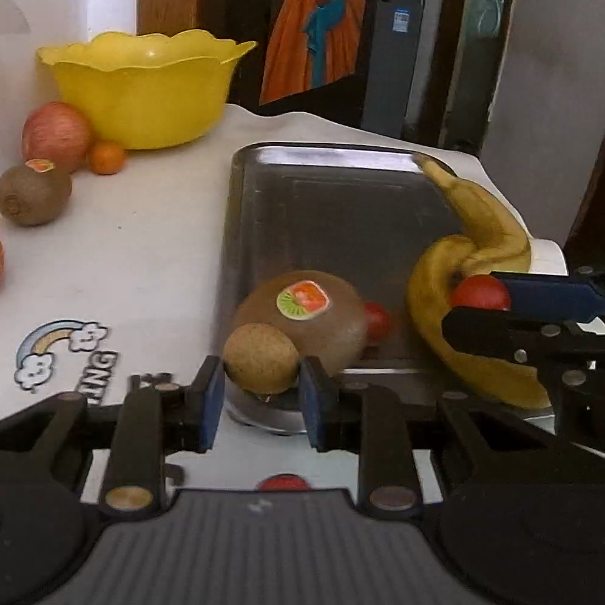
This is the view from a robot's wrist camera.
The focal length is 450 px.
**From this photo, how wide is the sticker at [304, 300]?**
2 cm

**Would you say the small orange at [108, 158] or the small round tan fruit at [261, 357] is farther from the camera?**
The small orange

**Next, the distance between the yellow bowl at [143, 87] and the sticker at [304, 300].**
26 cm

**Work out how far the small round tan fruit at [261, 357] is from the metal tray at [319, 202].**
23 cm

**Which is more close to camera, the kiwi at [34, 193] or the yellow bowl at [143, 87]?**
The kiwi

